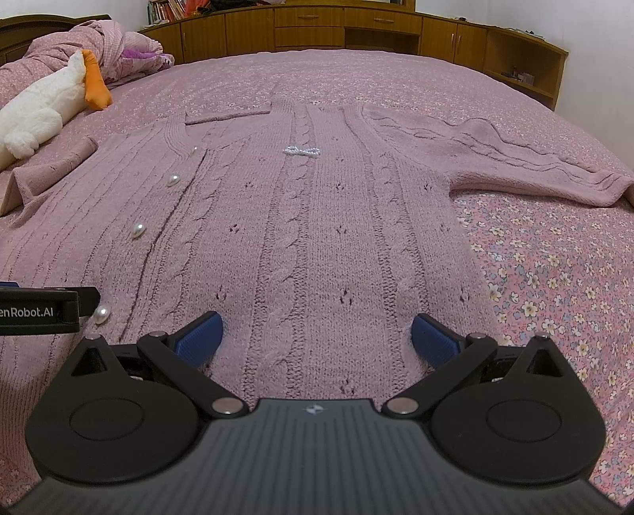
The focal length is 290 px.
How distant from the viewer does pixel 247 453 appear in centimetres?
4.2

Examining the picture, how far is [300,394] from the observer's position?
0.123 metres

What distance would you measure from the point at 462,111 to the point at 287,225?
424 mm

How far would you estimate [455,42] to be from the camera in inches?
67.20

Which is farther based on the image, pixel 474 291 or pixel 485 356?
pixel 474 291

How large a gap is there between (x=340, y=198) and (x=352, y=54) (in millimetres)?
1157

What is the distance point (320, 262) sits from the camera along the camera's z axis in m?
0.177

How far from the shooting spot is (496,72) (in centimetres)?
161.1

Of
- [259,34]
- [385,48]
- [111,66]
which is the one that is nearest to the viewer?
[111,66]

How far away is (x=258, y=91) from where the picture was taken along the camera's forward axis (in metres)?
0.523

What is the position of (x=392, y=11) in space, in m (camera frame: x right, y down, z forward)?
(0.582, -1.831, 1.691)

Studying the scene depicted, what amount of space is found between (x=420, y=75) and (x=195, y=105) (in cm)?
58.4

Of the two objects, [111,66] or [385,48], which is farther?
[385,48]

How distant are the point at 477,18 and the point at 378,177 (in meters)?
3.003

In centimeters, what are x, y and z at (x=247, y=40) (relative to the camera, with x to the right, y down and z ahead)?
(-53.5, -160.4, 183.1)

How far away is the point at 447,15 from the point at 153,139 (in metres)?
2.932

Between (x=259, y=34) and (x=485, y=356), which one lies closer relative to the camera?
(x=485, y=356)

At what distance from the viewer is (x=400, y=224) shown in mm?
203

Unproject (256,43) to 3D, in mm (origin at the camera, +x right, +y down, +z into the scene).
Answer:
(-471, -1578, 1854)

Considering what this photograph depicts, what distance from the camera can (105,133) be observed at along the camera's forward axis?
43.4 centimetres

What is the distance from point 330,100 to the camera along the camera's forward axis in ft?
1.469

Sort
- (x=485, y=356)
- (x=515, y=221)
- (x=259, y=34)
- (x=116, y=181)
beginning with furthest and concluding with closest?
(x=259, y=34) > (x=116, y=181) > (x=515, y=221) > (x=485, y=356)
